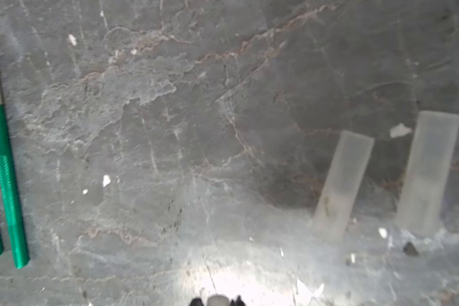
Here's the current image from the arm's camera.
I need the length of the removed cap @ [427, 171]. (in millimeters) Format: JSON

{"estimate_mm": 45}

What's the range from the camera to the removed cap @ [427, 171]? (in millimeters) Format: JSON

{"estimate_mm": 105}

